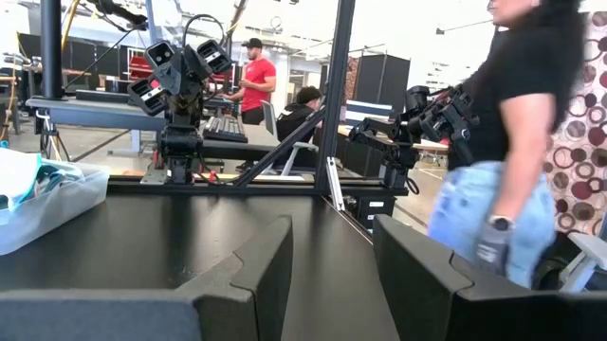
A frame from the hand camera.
nearer to lens (the spot at pixel (x=567, y=268) / the spot at pixel (x=248, y=266)) - the spot at pixel (x=248, y=266)
range to the spot at pixel (x=420, y=19) - 14.6 feet
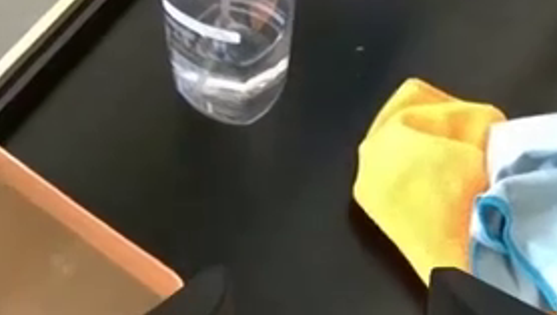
range to the spot at pixel (x=393, y=177) - 1.4 feet
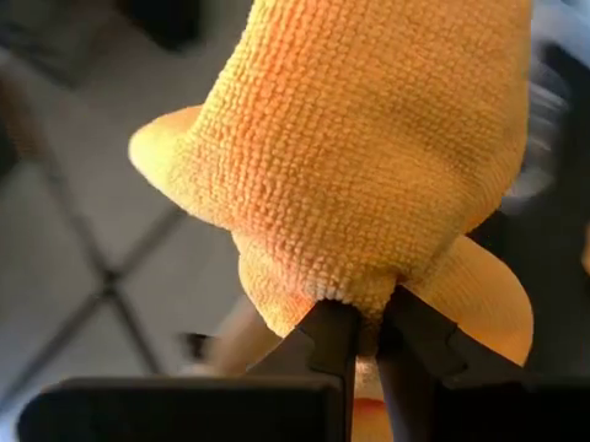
range to the spot at pixel (x=328, y=162) - 0.3 feet
